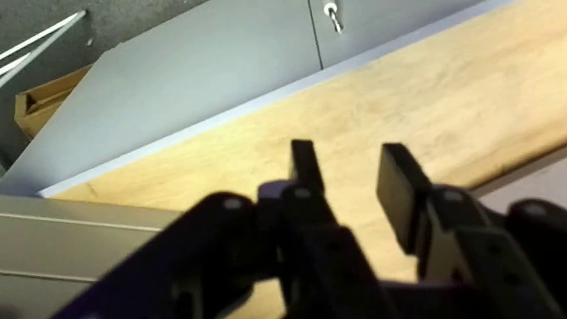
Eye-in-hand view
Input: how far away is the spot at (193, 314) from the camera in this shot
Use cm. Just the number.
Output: 10.4
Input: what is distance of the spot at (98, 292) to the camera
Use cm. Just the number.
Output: 8.9
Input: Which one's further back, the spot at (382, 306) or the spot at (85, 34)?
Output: spot at (85, 34)
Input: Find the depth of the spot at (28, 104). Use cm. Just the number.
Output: 99.0
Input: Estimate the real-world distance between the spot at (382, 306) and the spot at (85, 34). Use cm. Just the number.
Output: 104.9
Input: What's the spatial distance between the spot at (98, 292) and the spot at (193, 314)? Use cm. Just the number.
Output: 2.3
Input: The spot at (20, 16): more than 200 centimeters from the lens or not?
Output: no
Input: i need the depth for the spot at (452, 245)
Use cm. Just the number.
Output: 11.0
